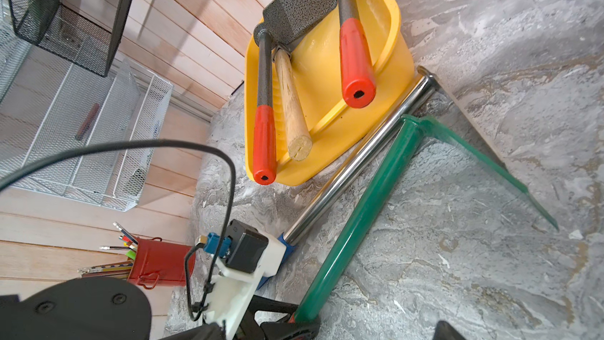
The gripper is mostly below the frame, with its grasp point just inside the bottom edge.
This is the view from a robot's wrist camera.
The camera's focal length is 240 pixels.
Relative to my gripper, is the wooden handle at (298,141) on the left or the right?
left

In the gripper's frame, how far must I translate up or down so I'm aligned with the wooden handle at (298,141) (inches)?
up by 1.3

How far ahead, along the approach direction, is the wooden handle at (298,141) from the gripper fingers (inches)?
6.4

